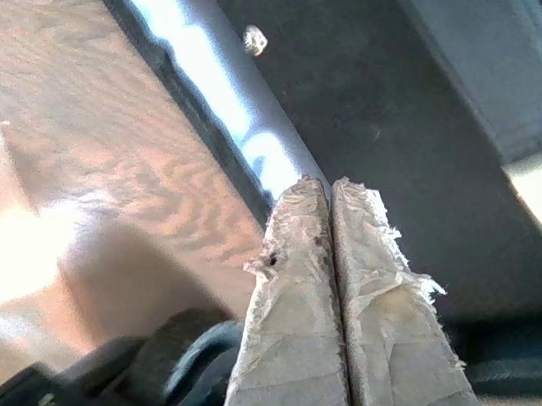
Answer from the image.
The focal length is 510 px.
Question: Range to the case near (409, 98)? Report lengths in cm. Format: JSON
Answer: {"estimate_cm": 30.2}

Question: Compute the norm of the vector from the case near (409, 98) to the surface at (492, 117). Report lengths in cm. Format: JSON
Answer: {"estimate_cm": 4.8}

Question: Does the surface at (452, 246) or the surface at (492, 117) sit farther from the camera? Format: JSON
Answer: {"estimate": "surface at (452, 246)"}

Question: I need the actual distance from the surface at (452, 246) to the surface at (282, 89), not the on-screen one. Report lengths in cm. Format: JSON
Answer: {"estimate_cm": 15.6}

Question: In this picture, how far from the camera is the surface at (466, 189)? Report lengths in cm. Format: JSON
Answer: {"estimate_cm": 31.3}

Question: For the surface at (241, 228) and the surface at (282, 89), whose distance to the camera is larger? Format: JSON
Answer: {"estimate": "surface at (241, 228)"}

